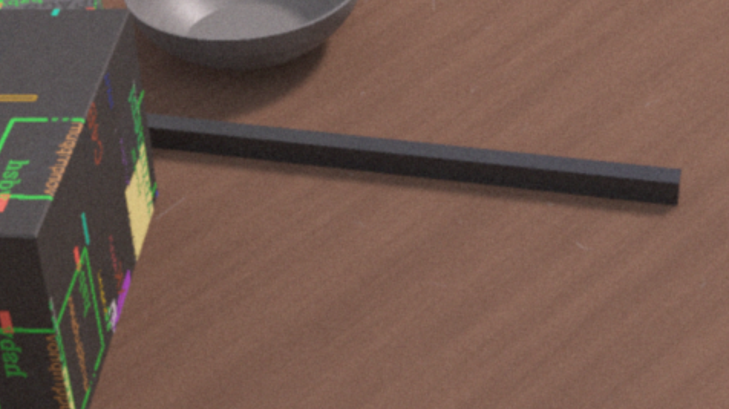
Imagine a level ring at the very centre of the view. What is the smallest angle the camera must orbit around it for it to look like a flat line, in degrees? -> 37°.
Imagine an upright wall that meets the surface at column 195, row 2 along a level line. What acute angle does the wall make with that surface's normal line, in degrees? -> 37°.
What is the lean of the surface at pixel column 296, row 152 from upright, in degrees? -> 0°.
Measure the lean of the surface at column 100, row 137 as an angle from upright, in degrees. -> 0°.
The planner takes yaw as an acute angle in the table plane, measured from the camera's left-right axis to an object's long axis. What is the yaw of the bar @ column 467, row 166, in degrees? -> 14°.
